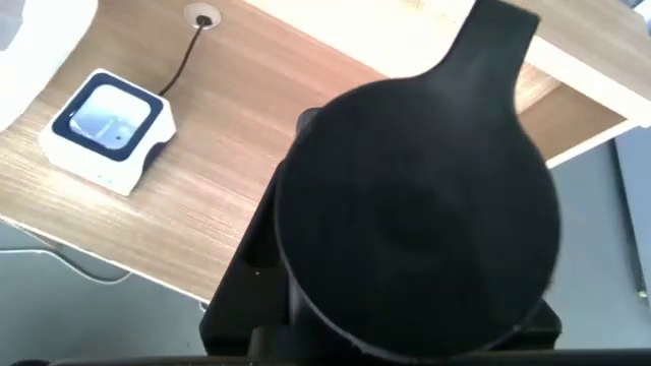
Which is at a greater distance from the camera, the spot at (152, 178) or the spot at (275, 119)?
the spot at (275, 119)
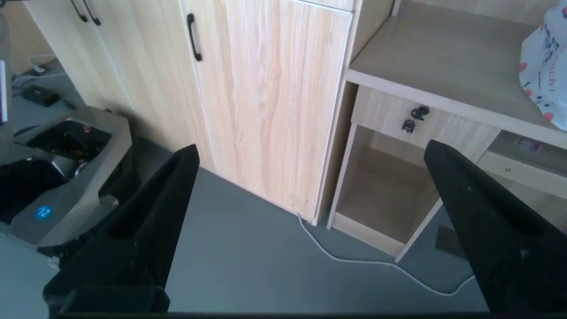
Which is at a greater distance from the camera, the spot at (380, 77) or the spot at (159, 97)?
the spot at (159, 97)
